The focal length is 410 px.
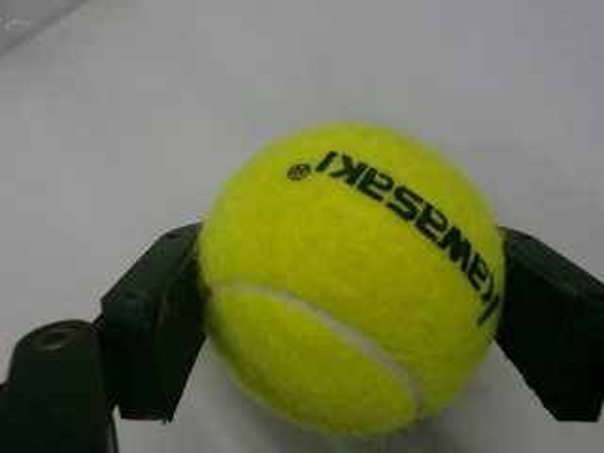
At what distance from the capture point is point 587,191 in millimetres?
132

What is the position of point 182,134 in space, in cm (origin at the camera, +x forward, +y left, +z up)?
(14.7, 4.3, 3.3)

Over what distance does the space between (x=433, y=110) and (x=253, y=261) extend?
10.5 centimetres

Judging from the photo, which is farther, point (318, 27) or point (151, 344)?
point (318, 27)

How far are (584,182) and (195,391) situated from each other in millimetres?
139

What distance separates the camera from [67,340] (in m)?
0.063

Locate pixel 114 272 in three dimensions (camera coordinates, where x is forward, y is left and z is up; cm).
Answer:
(13.1, 6.0, -1.5)

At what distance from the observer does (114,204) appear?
0.139 metres

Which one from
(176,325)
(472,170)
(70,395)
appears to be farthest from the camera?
(472,170)

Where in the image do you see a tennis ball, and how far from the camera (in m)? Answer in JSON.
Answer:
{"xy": [350, 278], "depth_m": 0.065}

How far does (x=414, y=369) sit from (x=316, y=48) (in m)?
0.129

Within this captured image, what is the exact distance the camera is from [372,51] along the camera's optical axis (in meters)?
0.155

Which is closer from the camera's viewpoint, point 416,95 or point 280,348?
point 280,348

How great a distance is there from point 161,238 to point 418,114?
101 mm

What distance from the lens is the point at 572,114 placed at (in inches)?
5.58

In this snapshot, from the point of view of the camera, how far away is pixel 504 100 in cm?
14.5

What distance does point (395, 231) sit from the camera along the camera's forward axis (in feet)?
0.217

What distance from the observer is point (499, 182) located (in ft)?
0.442
